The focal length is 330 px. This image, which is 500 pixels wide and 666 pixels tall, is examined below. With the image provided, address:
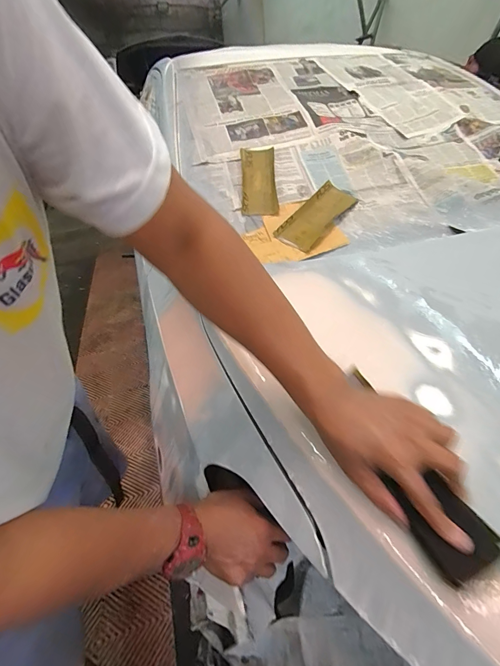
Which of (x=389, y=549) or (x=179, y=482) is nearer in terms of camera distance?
(x=389, y=549)

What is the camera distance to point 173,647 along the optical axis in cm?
96.4

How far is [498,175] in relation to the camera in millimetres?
881

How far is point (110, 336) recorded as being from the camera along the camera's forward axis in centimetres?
212.3

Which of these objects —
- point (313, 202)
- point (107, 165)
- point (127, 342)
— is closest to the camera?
point (107, 165)

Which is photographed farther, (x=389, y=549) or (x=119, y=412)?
(x=119, y=412)

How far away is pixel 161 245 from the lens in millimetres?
313

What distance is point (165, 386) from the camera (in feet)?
2.189

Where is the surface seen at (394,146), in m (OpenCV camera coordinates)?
(0.406, -0.526, 0.905)

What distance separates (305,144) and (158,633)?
56.12 inches

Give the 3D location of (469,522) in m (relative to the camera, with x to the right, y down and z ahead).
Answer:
(0.214, 0.185, 0.328)

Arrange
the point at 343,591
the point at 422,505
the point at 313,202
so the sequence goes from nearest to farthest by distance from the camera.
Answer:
the point at 422,505 → the point at 343,591 → the point at 313,202

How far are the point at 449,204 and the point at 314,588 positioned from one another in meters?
0.844

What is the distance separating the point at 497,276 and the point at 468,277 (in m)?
0.055

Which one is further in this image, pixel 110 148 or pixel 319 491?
pixel 319 491

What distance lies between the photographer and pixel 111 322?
7.376 ft

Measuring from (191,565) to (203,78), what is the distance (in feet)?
4.154

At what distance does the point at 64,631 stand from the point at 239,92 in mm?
1324

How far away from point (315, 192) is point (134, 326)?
5.568 feet

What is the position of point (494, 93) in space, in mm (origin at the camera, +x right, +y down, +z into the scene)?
(870, -853, 1132)

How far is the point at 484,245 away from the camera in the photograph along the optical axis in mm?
672

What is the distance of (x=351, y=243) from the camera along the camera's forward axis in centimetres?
74.0

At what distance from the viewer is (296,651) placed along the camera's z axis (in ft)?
1.729
